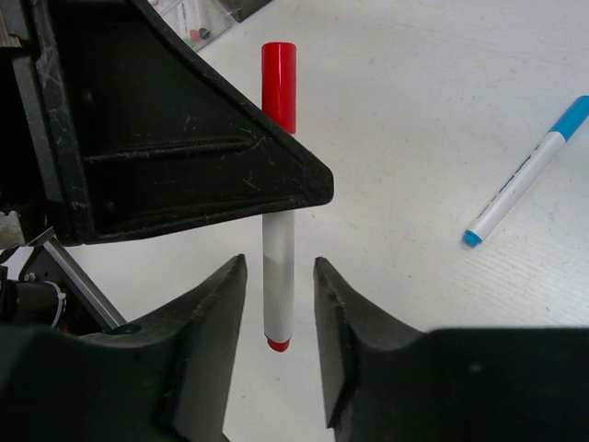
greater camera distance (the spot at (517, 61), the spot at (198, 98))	The spot at (517, 61)
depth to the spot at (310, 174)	126 millimetres
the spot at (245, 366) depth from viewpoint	313 millimetres
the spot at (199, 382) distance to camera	80 millimetres
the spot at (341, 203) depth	308 millimetres
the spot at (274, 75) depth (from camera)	121 millimetres
